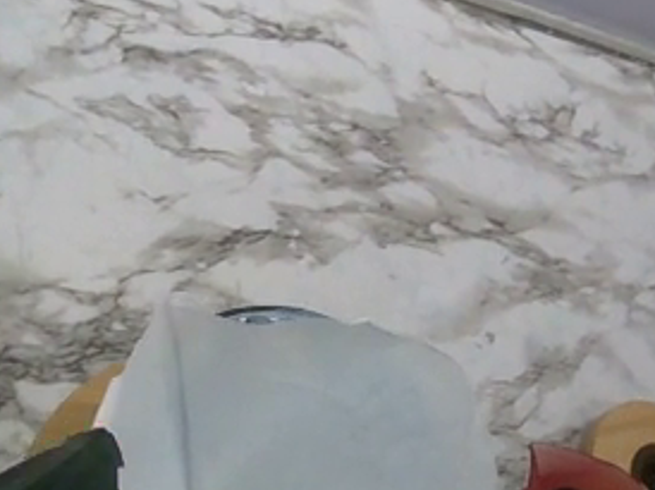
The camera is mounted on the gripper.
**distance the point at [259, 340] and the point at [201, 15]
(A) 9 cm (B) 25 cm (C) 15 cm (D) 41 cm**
(D) 41 cm

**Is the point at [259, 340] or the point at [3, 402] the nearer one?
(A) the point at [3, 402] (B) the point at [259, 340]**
(B) the point at [259, 340]

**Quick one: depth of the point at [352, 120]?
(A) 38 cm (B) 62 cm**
(B) 62 cm

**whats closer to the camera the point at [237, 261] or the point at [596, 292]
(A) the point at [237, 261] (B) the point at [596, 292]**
(A) the point at [237, 261]

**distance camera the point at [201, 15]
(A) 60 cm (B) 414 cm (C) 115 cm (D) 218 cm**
(A) 60 cm

